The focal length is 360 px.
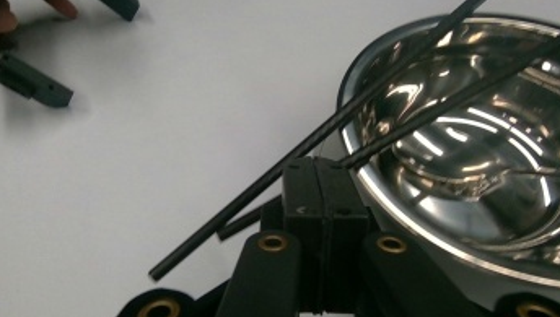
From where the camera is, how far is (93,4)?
303 mm

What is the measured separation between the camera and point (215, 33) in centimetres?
26.9

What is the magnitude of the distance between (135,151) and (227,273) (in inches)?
3.74

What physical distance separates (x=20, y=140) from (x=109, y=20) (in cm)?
12.5

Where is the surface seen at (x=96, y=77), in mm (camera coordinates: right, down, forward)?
(-131, -58, 251)

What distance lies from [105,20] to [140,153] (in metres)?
0.150

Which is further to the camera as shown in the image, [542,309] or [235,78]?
[235,78]

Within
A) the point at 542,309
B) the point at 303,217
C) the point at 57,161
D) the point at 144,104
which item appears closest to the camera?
the point at 542,309

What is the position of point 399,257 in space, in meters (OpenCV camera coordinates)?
(0.023, 0.019, 0.067)

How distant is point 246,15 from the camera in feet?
0.916

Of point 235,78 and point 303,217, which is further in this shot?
point 235,78

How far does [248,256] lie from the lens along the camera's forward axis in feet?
0.218

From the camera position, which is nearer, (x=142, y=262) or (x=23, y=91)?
(x=142, y=262)

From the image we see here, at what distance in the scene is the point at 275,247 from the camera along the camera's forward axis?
71 mm

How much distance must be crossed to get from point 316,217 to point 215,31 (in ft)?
0.758

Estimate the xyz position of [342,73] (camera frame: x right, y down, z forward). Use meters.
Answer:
(0.042, -0.056, 0.236)

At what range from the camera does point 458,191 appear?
0.572ft

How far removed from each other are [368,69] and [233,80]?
103 mm

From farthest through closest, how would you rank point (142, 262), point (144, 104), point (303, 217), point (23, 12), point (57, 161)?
point (23, 12), point (144, 104), point (57, 161), point (142, 262), point (303, 217)

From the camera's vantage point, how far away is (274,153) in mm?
203

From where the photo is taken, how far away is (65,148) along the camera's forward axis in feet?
0.706

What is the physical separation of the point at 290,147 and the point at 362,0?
0.153 meters

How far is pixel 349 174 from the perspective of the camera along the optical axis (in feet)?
0.308
